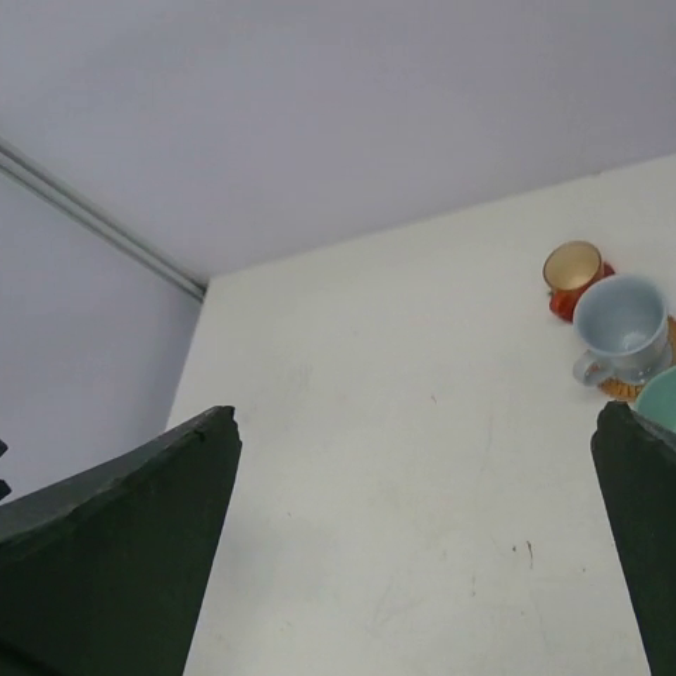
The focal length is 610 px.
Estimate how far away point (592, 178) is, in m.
0.776
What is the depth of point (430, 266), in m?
0.843
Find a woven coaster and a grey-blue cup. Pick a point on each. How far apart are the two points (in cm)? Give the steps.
Woven coaster: at (616, 387), depth ≈ 62.6 cm
Grey-blue cup: at (620, 316), depth ≈ 59.2 cm
Offset across the image ≈ 7.3 cm
Depth offset = 62.6 - 59.2 = 3.4 cm
Straight-line distance = √(offset across the image² + depth offset²) = √(7.3² + 3.4²) = 8.1 cm
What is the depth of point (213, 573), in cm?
78.4
